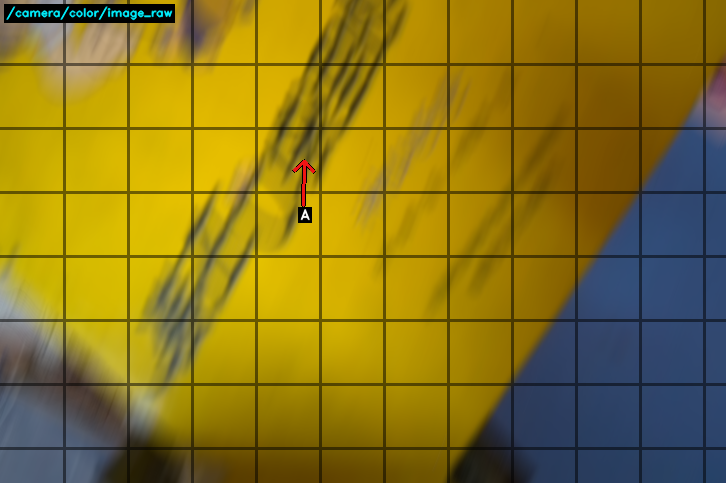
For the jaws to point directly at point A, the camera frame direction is up.
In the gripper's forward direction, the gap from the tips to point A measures 1.4 cm.
